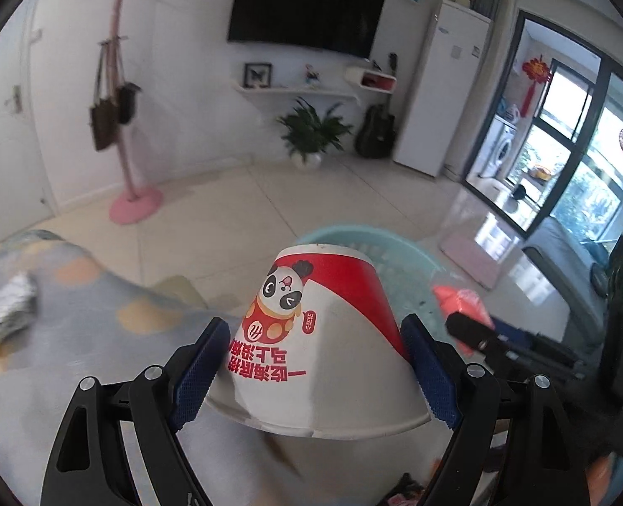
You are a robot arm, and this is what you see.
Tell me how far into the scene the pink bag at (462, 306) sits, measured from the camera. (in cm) 15.2 cm
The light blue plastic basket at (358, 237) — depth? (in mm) 379 mm
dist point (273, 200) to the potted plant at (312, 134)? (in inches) 18.9 in
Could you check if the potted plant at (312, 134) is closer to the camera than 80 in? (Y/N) Y
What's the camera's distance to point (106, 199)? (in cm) 126.9 cm
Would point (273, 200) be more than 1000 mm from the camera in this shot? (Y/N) Y
